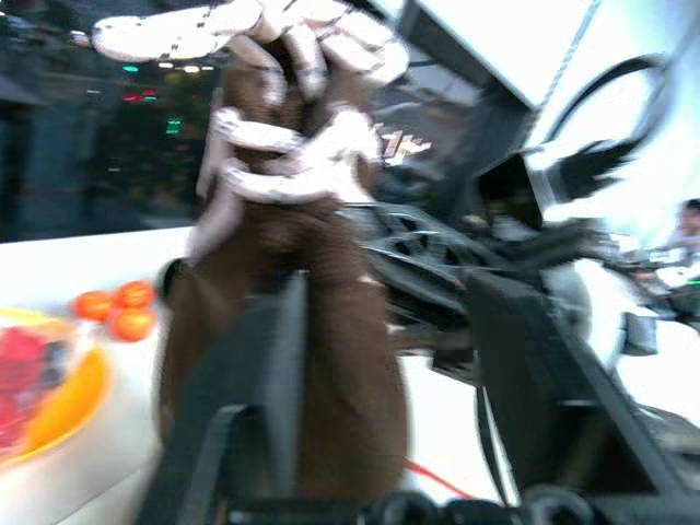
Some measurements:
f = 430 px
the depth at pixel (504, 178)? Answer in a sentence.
Pixel (504, 178) sits about 0.182 m away.

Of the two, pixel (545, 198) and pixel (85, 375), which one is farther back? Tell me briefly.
Pixel (85, 375).

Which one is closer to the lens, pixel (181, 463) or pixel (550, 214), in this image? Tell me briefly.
Closer: pixel (181, 463)

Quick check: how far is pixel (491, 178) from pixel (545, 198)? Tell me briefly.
Straight line: 0.024 m.

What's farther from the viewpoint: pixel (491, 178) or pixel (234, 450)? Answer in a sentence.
Pixel (491, 178) lies farther out.

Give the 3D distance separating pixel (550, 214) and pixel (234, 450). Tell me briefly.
0.149 m

